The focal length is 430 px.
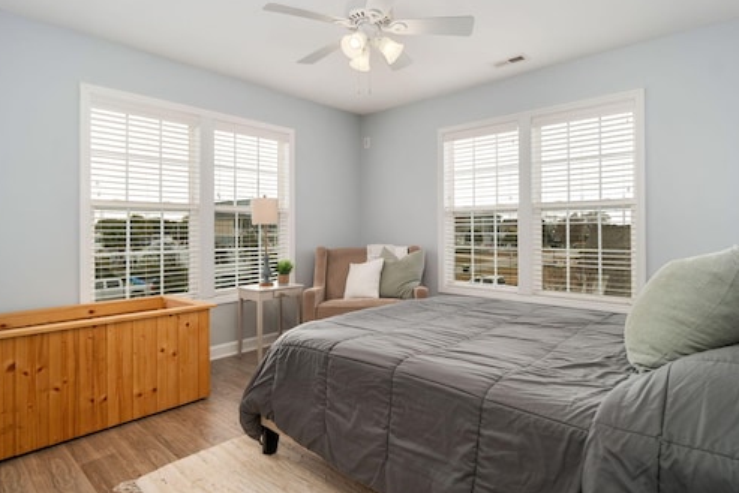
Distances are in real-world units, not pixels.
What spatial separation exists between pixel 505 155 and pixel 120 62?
3.43 metres

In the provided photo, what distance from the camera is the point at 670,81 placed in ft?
10.4

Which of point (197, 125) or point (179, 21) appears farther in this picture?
point (197, 125)

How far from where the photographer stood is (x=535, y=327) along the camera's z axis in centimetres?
229

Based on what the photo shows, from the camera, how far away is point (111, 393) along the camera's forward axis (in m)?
2.78

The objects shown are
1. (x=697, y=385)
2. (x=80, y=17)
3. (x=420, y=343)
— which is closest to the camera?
(x=697, y=385)

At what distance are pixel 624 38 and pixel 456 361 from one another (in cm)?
300

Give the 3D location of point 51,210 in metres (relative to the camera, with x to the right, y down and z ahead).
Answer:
(-2.27, -0.27, 3.18)

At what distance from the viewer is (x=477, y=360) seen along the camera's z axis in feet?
5.58

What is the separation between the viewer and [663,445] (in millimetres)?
1051

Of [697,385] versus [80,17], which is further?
[80,17]

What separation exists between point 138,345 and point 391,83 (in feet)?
10.3

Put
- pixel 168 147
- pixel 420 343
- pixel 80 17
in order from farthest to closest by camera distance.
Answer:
pixel 168 147
pixel 80 17
pixel 420 343

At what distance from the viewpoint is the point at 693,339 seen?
135 centimetres

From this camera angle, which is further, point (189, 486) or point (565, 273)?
point (565, 273)

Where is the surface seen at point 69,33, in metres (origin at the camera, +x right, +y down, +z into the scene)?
(-2.19, -1.57, 3.19)

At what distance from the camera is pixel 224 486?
2125 millimetres

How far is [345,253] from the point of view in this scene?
4814mm

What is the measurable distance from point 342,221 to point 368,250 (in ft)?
2.00

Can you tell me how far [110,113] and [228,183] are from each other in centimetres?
112

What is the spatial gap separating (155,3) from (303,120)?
83.0 inches

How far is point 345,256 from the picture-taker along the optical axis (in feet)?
15.7

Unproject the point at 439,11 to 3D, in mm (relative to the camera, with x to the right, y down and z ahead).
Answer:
(472, -1568, 2797)
